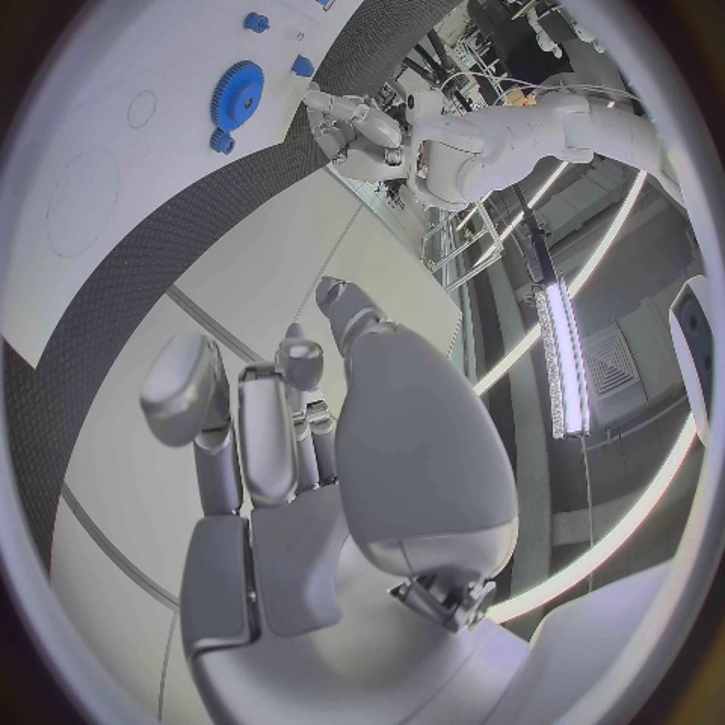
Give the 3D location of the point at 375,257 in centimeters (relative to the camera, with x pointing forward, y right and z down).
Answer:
(120.6, 12.7, -52.2)

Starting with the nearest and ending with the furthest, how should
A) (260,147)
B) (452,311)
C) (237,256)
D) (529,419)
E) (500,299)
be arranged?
(260,147), (237,256), (452,311), (529,419), (500,299)

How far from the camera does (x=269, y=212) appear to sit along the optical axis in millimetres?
1007

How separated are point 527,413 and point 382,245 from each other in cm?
221.4

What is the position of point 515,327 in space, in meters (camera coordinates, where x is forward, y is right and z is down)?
(2.137, 2.076, -0.362)

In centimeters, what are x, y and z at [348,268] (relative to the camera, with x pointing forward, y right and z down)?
(119.6, -4.1, -45.9)

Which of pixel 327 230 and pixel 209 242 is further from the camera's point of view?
pixel 327 230

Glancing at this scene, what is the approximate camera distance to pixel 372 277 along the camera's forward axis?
1220mm

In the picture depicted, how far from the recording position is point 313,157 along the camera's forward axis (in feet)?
1.37

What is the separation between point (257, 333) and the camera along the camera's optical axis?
1.06m

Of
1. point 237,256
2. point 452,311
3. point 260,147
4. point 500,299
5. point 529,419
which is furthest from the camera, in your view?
point 500,299

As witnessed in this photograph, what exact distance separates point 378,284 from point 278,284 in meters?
0.60

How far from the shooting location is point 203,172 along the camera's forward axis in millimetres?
148

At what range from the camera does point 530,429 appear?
68.49 inches

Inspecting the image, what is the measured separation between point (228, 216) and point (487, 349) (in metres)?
2.84

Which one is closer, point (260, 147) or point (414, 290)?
point (260, 147)

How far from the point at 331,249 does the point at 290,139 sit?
0.92 meters

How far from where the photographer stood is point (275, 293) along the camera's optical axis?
1078 millimetres

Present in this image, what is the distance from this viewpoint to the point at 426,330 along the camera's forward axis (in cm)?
130.1

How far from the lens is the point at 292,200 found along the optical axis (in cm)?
103.8

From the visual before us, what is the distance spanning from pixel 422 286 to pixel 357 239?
48.4 cm

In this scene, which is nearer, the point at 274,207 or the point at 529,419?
the point at 274,207

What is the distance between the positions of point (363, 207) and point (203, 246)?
1.12 metres
